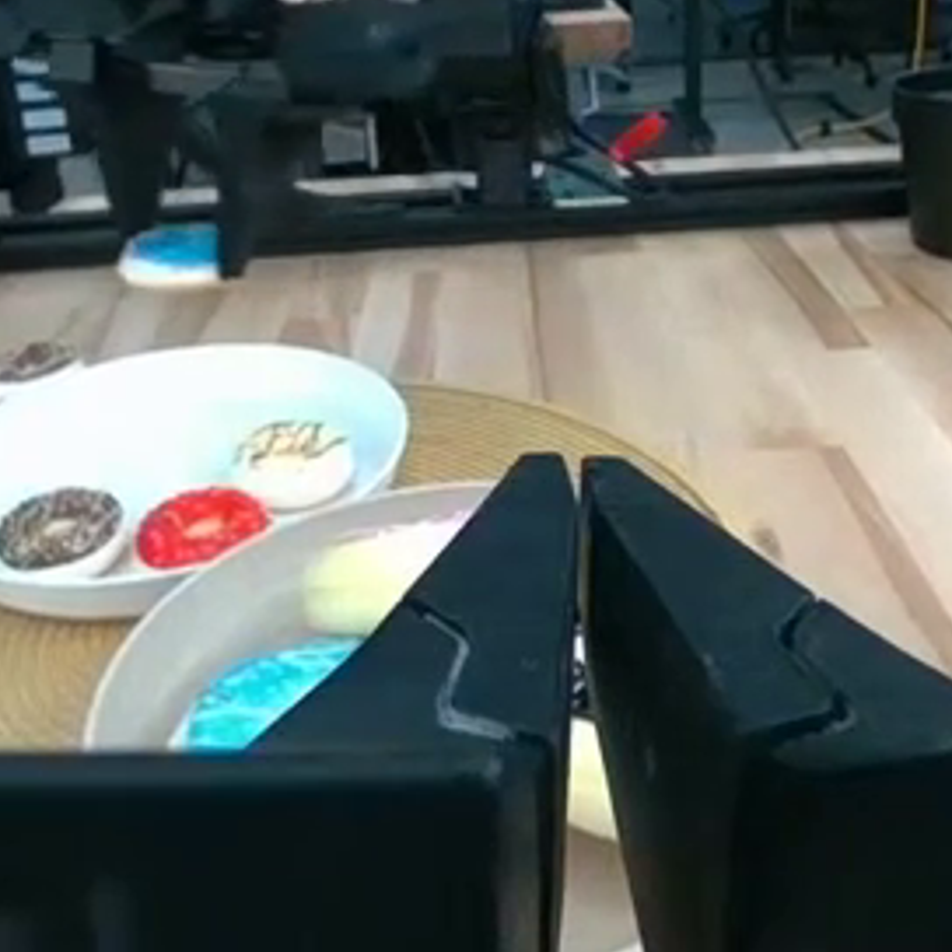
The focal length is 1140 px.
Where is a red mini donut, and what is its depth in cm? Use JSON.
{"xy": [204, 519], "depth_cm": 40.8}
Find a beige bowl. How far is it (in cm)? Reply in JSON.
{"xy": [229, 621], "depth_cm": 35.0}
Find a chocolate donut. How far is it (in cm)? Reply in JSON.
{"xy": [57, 526], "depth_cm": 41.7}
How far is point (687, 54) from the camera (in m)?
3.900
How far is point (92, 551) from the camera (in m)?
0.403
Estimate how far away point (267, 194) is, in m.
0.433
